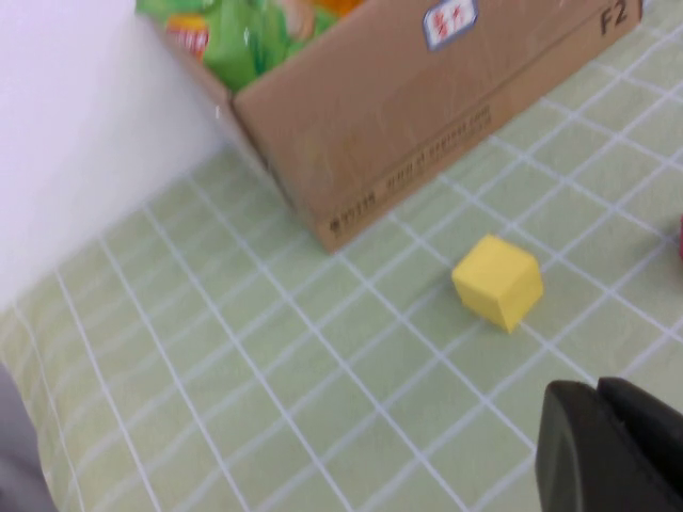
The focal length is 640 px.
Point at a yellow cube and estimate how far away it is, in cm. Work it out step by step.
Pixel: (496, 280)
Opposite edges: (468, 254), (531, 307)
Apparent size = √((531 - 468)² + (307 - 254)²) = 82 px
Real size ≈ 4.9 cm
Distance = focal length × real size / apparent size = 640 × 4.9 / 82 = 38.2 cm
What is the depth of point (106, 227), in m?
0.610
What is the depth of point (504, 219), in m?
0.444
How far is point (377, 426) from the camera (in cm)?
38.3
